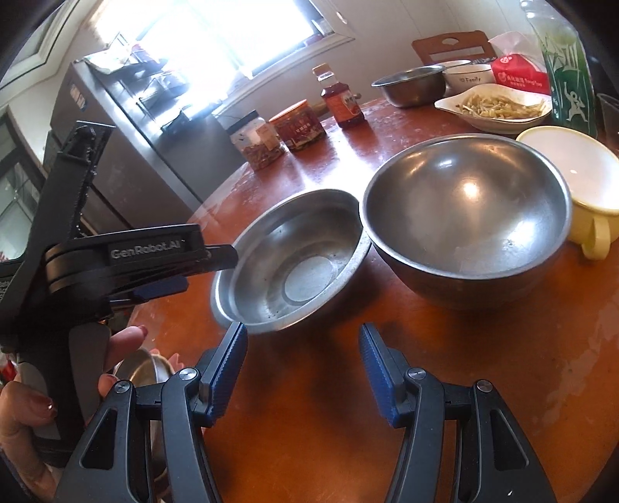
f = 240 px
[request] How far is the spot at 209,252 located from the deeper bowl at pixel 468,221? A rough figure will do.
[reply] 17 centimeters
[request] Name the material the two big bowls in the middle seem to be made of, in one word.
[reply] Metal
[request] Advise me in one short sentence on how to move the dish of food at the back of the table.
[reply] Keep it level and hold it steadily so the food doesn't spill.
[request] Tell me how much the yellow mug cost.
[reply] Can't tell from the photo.
